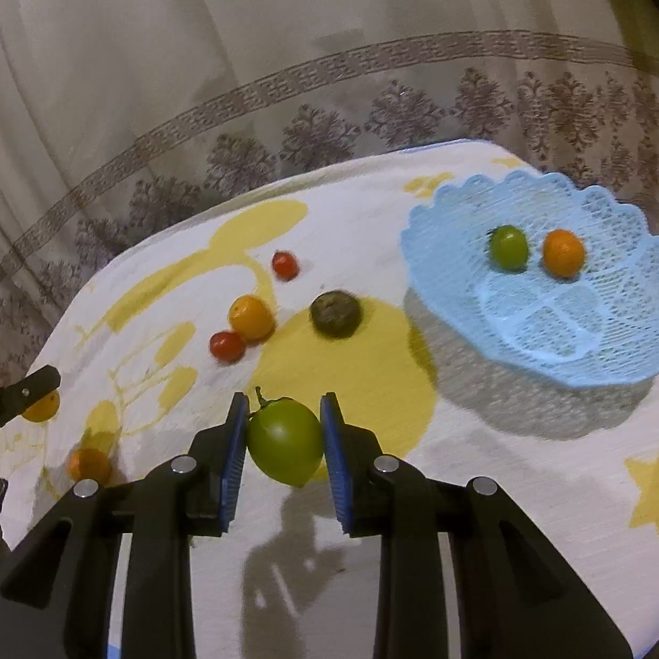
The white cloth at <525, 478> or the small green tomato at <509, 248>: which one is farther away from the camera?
the small green tomato

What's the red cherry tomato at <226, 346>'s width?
about 3.0 cm

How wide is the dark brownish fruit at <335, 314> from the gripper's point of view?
about 4.1 cm

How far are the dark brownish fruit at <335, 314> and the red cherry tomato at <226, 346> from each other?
about 9.3 cm

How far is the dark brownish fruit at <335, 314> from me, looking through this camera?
about 24.3 cm

